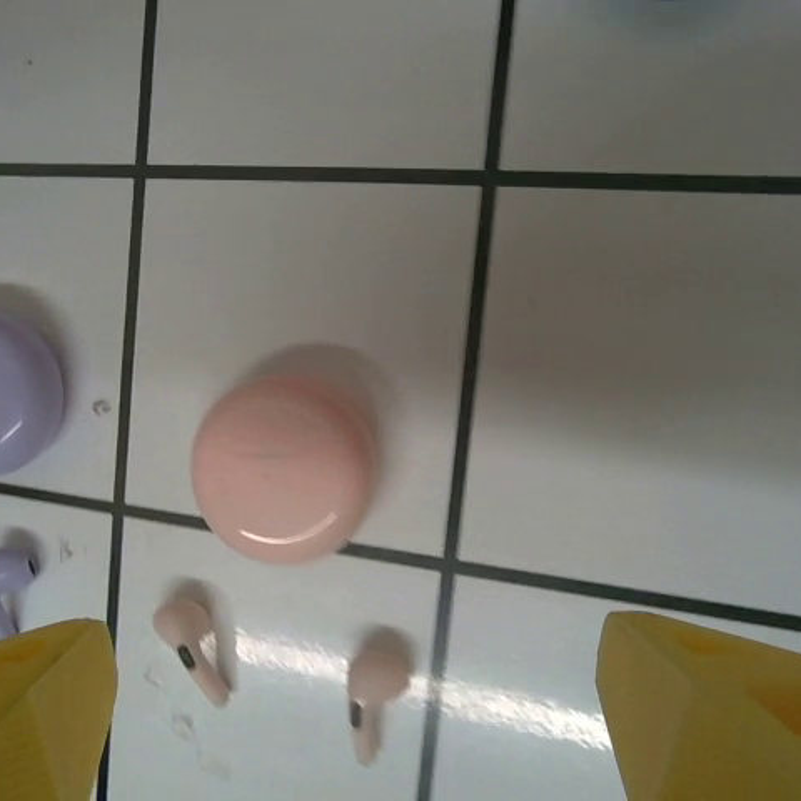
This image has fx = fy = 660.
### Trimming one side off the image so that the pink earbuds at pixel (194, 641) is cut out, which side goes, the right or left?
Left.

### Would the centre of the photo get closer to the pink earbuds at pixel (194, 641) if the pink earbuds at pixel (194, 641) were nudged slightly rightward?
Yes.

